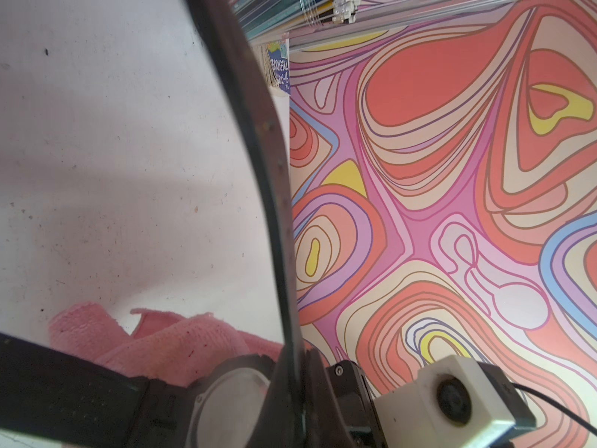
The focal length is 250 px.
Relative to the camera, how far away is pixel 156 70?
0.251 meters

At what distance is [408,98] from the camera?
56.3 centimetres

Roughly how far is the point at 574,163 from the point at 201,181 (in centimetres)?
65.8

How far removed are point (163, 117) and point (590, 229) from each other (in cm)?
71.7

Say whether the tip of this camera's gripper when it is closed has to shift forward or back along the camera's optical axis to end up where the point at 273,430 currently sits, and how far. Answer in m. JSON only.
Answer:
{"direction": "back", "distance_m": 0.036}

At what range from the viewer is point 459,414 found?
139mm

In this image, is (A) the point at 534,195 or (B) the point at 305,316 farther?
(B) the point at 305,316

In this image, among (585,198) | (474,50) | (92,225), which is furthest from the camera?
(474,50)

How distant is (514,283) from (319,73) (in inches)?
24.29

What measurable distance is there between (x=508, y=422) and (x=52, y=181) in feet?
1.004

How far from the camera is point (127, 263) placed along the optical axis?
225 millimetres

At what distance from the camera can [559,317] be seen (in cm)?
48.5

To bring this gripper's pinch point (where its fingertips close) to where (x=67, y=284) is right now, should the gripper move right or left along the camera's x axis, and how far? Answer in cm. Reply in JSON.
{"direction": "left", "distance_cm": 16.9}

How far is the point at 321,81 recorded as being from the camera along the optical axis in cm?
63.0

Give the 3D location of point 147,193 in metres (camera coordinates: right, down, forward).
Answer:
(-0.149, -0.028, 0.244)

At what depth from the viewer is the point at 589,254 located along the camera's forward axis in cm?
46.7

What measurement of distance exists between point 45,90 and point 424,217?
1.969 ft

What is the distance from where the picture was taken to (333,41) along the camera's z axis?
2.023 ft

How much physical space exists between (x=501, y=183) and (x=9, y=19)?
0.690 metres

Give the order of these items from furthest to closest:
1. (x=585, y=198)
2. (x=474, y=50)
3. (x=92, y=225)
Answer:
(x=474, y=50) → (x=585, y=198) → (x=92, y=225)

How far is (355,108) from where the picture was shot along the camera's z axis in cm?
60.4

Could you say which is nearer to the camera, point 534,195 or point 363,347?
point 534,195

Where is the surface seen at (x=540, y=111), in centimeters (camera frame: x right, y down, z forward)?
(46.7, -20.5, 48.6)

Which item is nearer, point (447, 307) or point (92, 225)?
point (92, 225)

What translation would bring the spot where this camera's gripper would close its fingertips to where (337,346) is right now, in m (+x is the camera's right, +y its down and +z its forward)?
(0.100, 0.240, 0.542)

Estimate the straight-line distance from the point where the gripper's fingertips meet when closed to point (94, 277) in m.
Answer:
0.193

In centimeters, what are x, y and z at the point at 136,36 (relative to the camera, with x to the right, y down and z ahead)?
(-15.2, -16.5, 23.0)
